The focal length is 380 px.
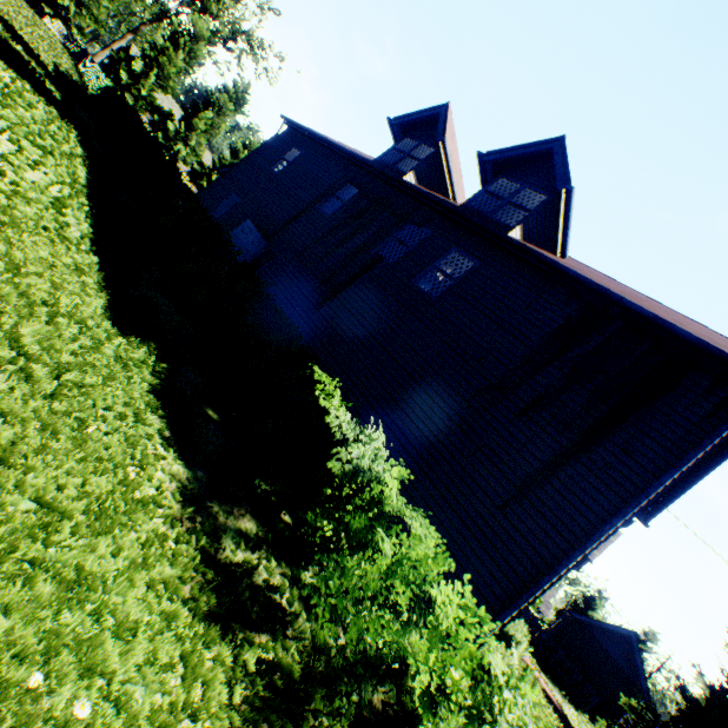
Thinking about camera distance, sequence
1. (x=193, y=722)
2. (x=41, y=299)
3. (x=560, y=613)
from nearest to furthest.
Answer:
1. (x=193, y=722)
2. (x=41, y=299)
3. (x=560, y=613)

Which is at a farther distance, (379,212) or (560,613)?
(560,613)

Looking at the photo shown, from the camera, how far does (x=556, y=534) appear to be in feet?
20.8

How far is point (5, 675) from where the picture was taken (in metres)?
1.46

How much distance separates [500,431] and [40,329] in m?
7.17

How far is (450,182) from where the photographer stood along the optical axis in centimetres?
1379

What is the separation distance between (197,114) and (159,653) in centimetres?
4756

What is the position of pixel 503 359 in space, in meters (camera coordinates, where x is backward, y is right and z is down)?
(-8.30, 3.10, -0.09)

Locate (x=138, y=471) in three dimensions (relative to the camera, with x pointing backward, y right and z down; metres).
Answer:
(-2.95, -1.76, 0.84)

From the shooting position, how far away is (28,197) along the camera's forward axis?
12.9ft

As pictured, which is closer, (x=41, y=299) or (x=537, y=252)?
(x=41, y=299)

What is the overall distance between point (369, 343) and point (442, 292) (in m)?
2.31

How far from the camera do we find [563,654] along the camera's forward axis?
2379cm

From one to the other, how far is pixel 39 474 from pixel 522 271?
9.65 m

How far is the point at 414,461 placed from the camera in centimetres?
787

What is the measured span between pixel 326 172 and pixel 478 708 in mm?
16160

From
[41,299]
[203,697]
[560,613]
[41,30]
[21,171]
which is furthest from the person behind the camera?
[560,613]

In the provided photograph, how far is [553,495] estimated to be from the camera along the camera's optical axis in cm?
665

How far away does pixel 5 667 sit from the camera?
1.50 m

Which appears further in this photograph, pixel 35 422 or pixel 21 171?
pixel 21 171

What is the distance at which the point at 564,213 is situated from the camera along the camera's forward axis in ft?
33.3

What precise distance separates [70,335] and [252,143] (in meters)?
47.4

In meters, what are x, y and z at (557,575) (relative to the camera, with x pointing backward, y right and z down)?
(-5.97, 3.12, 3.39)
